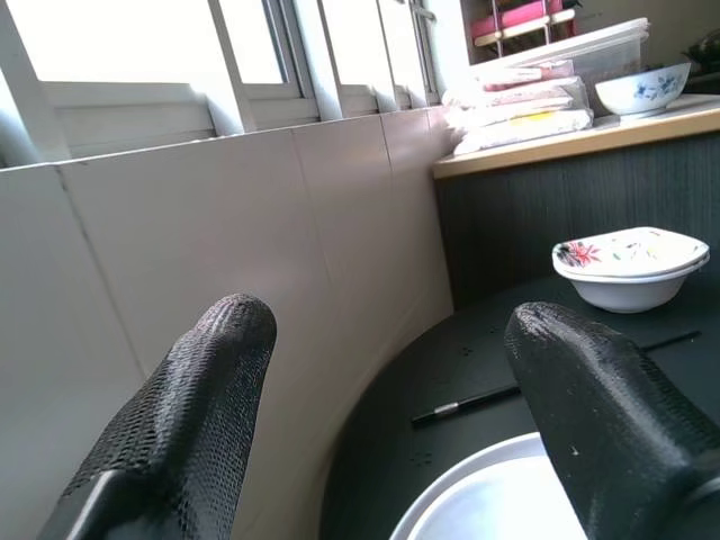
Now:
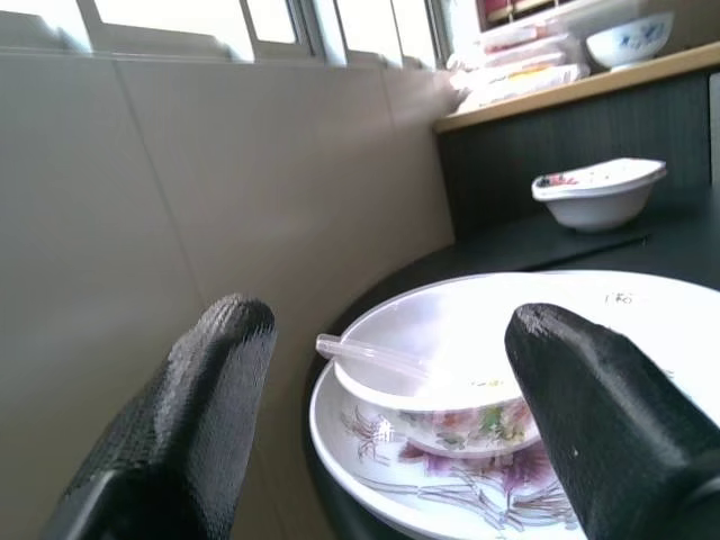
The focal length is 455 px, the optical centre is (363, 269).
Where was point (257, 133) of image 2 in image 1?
[247, 224]
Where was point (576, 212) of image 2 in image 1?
[607, 294]
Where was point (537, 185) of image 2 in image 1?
[557, 254]
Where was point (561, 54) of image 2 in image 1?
[569, 99]
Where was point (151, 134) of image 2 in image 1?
[109, 259]
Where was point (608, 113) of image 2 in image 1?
[623, 168]
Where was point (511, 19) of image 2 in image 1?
[500, 47]
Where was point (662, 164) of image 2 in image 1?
[703, 247]
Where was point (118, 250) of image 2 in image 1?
[60, 442]
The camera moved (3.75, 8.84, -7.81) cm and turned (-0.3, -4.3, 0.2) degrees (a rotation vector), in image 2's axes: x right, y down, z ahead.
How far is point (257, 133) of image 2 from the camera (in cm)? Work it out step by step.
In image 1: (247, 224)
Lens distortion: small
Corrected for the turn = (247, 224) rotated by (0.3, 4.3, -0.2) degrees = (283, 223)
Parallax in y = 223 - 133 = 90 px
Pixels from centre = 223 - 269 = -46 px
Depth = (focal length × move down - pixels from centre × move ahead) / parallax = (455 × 8.84 - (-46) × (-7.81)) / 90 = (4022.2 - 359.26) / 90 = 3662.94 / 90 = 40.7 cm
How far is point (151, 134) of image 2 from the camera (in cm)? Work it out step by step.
In image 1: (109, 259)
Lens distortion: small
Corrected for the turn = (109, 259) rotated by (0.3, 4.3, -0.2) degrees = (152, 258)
Parallax in y = 258 - 134 = 124 px
Pixels from centre = 258 - 269 = -11 px
Depth = (focal length × move down - pixels from centre × move ahead) / parallax = (455 × 8.84 - (-11) × (-7.81)) / 124 = (4022.2 - 85.91) / 124 = 3936.29 / 124 = 31.7 cm
